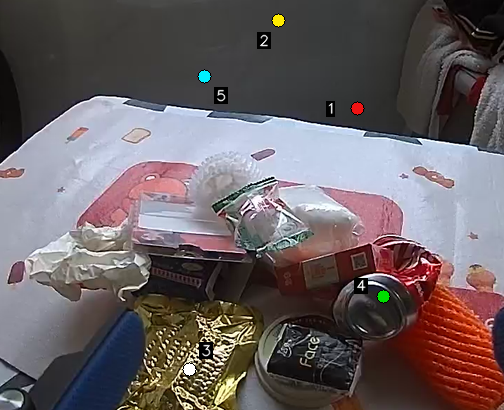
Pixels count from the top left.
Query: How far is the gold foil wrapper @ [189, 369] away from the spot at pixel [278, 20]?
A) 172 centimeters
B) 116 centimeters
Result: B) 116 centimeters
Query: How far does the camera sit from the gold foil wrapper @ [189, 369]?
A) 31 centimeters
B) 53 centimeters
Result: A) 31 centimeters
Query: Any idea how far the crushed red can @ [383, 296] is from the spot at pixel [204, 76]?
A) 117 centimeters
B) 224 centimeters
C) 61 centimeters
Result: A) 117 centimeters
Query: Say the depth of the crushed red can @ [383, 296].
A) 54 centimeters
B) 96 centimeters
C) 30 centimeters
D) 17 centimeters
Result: C) 30 centimeters
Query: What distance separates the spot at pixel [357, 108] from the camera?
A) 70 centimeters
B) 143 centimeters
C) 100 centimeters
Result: B) 143 centimeters
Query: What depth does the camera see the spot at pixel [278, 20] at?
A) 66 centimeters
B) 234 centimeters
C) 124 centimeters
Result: C) 124 centimeters
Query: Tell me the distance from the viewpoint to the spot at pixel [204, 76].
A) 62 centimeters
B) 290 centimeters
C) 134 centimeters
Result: C) 134 centimeters
